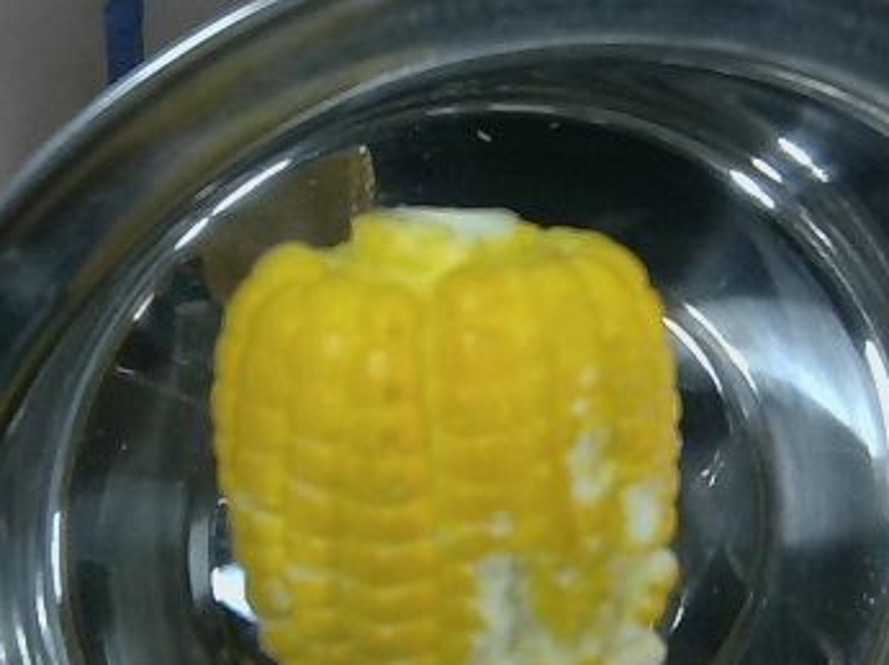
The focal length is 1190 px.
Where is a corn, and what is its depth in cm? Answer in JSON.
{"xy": [445, 388], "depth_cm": 11.5}
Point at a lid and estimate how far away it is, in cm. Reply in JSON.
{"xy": [782, 165], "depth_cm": 23.7}
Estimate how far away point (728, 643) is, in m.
0.282
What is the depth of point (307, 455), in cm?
11.8
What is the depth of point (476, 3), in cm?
16.5
